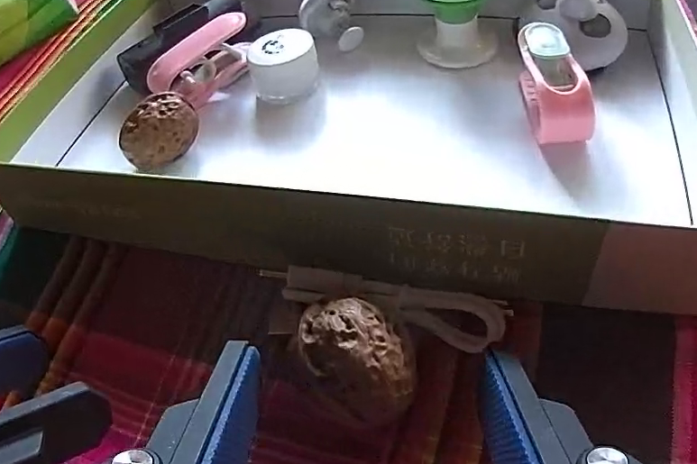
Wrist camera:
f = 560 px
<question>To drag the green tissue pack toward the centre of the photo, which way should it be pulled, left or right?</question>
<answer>Right.</answer>
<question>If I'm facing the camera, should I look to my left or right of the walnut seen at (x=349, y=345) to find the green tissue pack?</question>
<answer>Right.</answer>
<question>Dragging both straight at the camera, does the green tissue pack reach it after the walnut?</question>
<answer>Yes.</answer>
